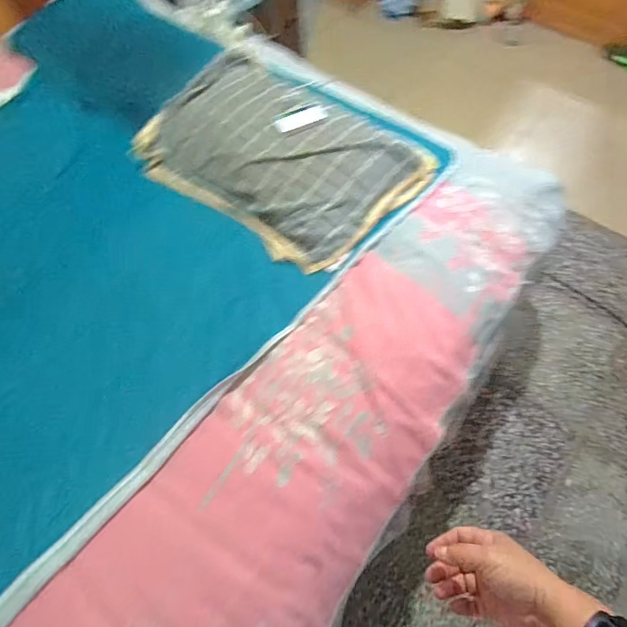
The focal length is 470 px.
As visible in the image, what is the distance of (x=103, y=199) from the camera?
3.777 feet

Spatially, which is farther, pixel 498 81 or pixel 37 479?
pixel 498 81

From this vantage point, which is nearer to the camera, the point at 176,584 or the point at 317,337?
the point at 176,584

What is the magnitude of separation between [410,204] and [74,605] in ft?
2.904

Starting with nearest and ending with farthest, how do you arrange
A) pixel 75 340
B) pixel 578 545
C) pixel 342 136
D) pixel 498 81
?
pixel 75 340 → pixel 342 136 → pixel 578 545 → pixel 498 81

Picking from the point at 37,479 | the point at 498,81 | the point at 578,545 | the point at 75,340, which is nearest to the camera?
the point at 37,479

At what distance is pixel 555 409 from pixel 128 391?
114.2cm

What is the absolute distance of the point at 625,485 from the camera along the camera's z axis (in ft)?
4.017

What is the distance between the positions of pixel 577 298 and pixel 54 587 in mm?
1565

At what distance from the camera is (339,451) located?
0.794m

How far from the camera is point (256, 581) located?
727mm

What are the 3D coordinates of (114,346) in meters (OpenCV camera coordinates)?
(-0.376, 0.059, 0.927)

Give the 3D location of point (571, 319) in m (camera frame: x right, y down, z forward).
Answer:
(0.851, 0.017, 1.476)

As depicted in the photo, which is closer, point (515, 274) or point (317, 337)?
point (317, 337)

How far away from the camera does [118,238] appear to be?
41.68 inches

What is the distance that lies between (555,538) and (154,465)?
1.021 m

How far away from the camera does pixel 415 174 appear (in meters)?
1.000

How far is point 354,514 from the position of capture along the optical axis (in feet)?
2.599

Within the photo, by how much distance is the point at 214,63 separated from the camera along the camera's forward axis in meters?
1.228

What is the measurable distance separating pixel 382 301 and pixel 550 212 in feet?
1.604

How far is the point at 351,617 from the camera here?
1.122 m

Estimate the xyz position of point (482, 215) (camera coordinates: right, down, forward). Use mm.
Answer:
(369, -215, 974)

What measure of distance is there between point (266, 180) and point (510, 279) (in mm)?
565
